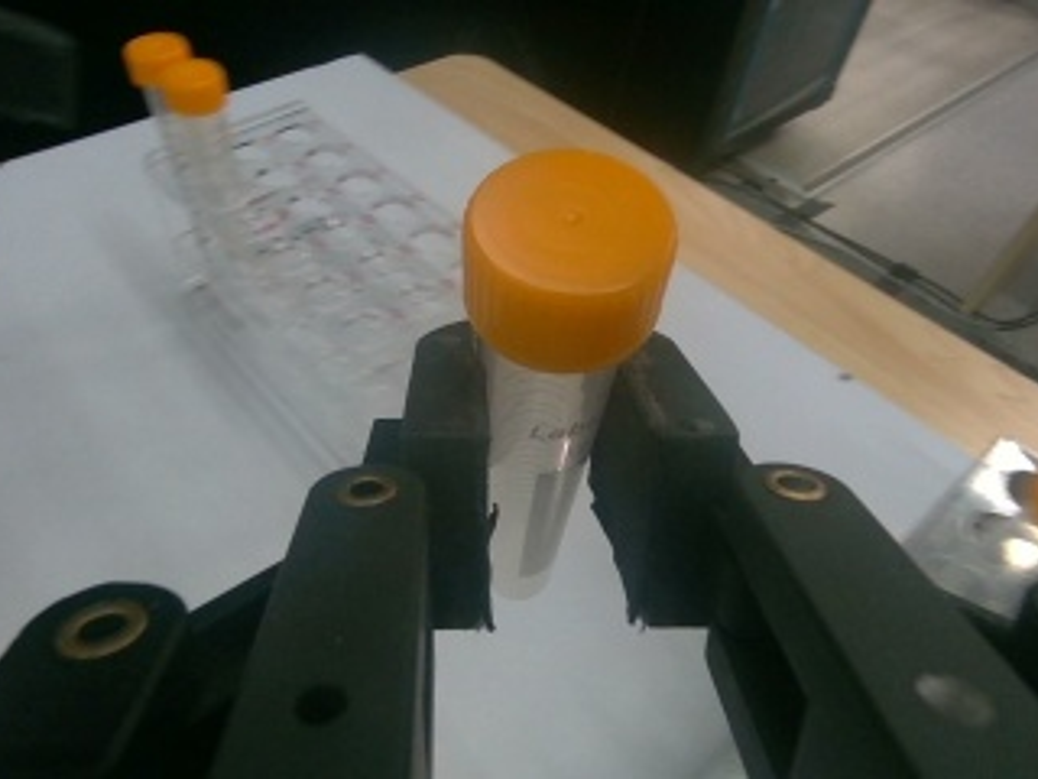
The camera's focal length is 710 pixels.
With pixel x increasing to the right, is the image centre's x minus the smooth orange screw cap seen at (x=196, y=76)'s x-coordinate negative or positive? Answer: positive
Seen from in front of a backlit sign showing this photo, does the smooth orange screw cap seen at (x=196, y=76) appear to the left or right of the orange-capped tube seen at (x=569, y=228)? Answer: left
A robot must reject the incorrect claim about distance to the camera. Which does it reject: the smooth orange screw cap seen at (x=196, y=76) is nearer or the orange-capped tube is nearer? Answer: the smooth orange screw cap is nearer
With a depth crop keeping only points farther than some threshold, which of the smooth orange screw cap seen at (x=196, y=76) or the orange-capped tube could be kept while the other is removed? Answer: the smooth orange screw cap
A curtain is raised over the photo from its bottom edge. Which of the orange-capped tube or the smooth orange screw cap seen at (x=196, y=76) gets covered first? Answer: the orange-capped tube
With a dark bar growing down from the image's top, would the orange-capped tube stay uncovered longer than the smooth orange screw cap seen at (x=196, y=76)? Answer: yes
